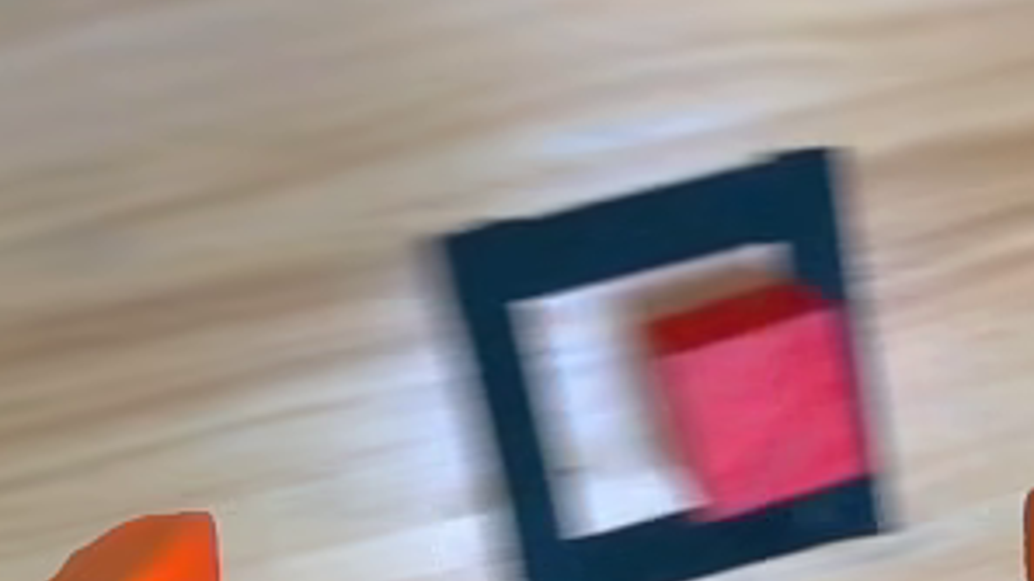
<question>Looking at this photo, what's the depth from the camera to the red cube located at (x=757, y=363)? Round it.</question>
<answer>12 inches</answer>
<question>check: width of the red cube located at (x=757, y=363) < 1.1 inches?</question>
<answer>no</answer>
